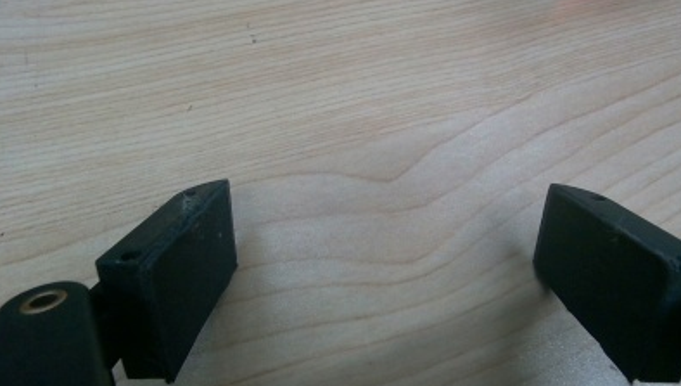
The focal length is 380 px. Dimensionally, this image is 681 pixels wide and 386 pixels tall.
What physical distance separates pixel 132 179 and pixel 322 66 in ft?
0.233

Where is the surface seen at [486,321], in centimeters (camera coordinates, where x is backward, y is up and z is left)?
(-9.3, -3.2, -3.6)

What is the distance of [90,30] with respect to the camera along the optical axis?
0.142 m

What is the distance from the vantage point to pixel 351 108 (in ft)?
0.403

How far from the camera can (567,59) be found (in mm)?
131

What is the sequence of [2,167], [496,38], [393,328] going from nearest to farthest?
1. [393,328]
2. [2,167]
3. [496,38]

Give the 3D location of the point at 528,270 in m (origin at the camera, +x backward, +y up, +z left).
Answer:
(-0.098, -0.021, -0.050)

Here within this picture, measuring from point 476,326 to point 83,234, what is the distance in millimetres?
108

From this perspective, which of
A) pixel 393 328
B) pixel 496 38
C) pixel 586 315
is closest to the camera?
pixel 586 315

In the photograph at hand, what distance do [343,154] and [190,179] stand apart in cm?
4.6

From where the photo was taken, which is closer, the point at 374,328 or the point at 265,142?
the point at 374,328

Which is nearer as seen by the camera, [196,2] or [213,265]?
[213,265]

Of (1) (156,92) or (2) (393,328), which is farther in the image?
(1) (156,92)

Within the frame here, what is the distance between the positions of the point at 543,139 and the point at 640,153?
1.17 inches

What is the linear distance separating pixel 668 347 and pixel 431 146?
74 millimetres

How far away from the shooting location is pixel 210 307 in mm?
79

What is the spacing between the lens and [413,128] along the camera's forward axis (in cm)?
11.9

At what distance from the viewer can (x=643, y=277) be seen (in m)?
0.060

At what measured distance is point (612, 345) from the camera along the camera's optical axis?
0.066 metres

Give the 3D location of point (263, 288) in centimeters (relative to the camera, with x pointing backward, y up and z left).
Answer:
(-9.8, -2.5, 2.0)

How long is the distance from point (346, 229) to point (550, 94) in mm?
84

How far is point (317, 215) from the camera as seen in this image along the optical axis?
0.106 meters

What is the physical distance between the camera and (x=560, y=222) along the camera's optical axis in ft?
0.260
